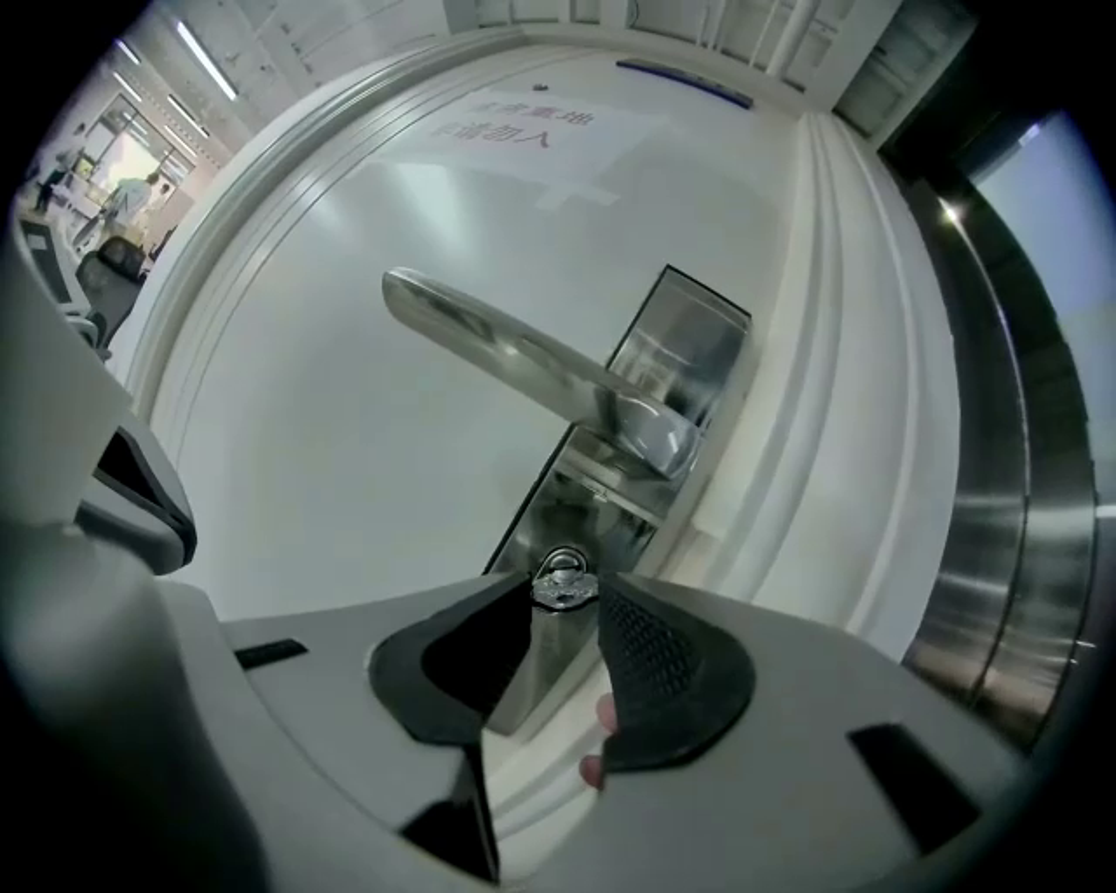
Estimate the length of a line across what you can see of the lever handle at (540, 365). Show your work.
Physical size ≈ 2.0 cm
Endpoints: (524, 393), (555, 340)
Size in pixels = √((555 - 524)² + (393 - 340)²) = 61 px
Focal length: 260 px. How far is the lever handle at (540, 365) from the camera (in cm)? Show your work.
Distance = focal length × physical size / size in pixels = 260 × 2.0 / 61 = 8.5 cm
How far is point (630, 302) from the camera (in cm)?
15.3
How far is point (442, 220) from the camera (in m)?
0.17
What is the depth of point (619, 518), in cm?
12.6
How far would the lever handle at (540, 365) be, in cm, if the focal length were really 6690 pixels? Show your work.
Distance = focal length × physical size / size in pixels = 6690 × 2.0 / 61 = 219.3 cm
